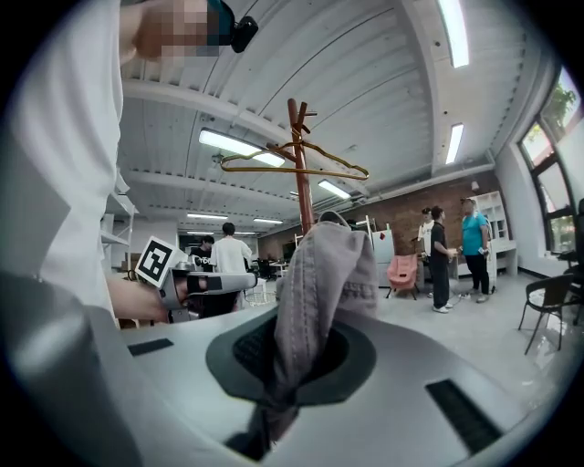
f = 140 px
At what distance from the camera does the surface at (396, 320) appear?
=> 1.54 meters.
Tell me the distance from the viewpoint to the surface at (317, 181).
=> 3.31 meters.
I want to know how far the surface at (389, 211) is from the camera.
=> 3.57 meters.
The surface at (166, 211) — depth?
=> 3.54 meters.
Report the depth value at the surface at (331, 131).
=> 1.77 meters.
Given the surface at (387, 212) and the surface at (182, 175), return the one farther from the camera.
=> The surface at (387, 212).
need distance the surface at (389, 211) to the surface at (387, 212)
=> 0.06 meters.
